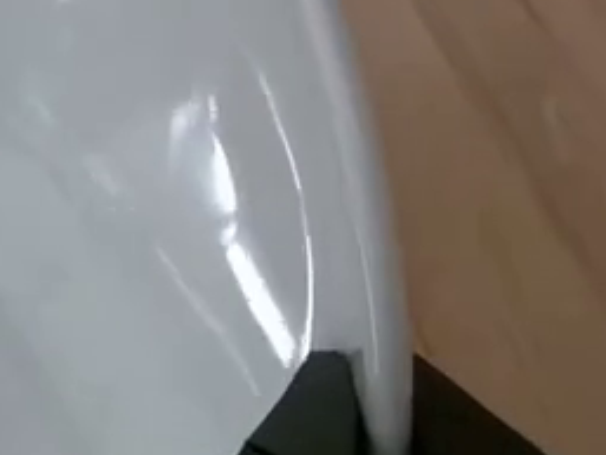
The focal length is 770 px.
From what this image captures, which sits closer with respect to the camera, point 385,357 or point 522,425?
point 385,357

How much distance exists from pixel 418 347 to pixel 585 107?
5.9cm

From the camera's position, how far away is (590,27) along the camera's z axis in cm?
15.9

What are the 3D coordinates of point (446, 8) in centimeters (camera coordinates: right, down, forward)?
(3.2, -4.9, 17.7)

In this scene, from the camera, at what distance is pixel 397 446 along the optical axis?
8.0 cm

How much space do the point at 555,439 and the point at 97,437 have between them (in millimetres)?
89

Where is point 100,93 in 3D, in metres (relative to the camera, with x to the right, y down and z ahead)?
(-0.040, -0.026, 0.150)

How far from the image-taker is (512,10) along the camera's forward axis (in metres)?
0.17

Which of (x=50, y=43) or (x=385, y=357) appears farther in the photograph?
(x=50, y=43)

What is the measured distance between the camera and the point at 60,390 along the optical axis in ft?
0.52

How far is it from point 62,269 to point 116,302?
17 mm

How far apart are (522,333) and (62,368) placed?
0.309 feet

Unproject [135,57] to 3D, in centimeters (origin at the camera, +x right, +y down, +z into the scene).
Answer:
(-3.1, -3.2, 14.3)

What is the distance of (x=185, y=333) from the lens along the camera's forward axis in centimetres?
14.0

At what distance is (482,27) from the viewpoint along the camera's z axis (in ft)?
0.56

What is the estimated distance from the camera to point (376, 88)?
181 millimetres

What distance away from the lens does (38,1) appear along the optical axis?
0.509ft

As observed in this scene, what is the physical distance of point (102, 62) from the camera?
0.487ft

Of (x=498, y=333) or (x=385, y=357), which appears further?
(x=498, y=333)

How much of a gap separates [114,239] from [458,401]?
0.09 meters

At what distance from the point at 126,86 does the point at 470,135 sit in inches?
2.87
